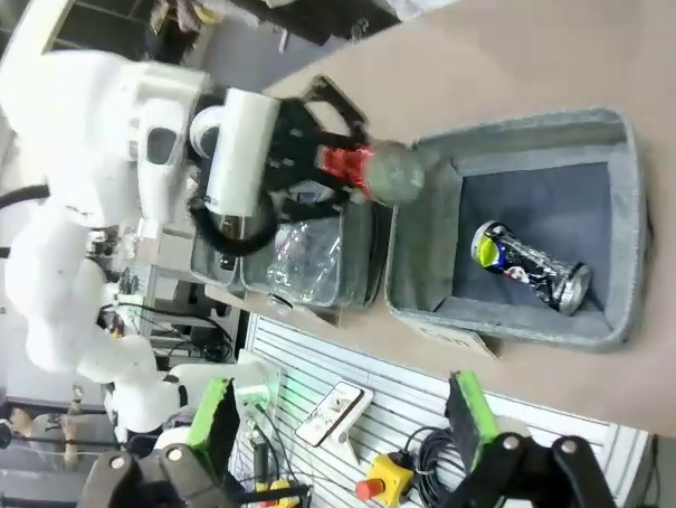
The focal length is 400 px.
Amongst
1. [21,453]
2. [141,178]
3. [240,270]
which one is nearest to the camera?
[141,178]

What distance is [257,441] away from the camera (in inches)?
37.50

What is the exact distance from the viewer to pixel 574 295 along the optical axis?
343mm

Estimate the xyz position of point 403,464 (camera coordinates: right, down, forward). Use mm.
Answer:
(118, 373, 642)

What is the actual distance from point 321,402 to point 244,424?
1.060 feet

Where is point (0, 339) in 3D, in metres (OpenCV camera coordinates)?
(-4.495, 1.097, 3.934)

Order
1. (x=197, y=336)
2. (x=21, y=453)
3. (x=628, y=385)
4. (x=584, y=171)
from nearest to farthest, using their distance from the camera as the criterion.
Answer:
(x=628, y=385), (x=584, y=171), (x=197, y=336), (x=21, y=453)

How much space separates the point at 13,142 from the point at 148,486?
598.5 cm

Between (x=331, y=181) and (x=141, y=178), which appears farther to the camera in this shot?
(x=331, y=181)

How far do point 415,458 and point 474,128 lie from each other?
54.8cm

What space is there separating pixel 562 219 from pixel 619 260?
3.25 inches

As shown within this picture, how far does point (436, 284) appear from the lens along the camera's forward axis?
51.1 cm

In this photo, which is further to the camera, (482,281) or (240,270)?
(240,270)

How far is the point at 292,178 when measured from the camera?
0.33m

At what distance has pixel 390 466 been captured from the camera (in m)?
0.63

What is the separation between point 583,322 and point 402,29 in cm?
59.1

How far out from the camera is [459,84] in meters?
0.55

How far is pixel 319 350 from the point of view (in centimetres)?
90.0

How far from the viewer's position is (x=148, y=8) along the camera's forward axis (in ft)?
14.93

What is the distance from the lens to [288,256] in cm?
73.9

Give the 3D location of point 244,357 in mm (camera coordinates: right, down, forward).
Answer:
(-277, 304, 1143)

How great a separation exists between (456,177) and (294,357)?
2.067 ft
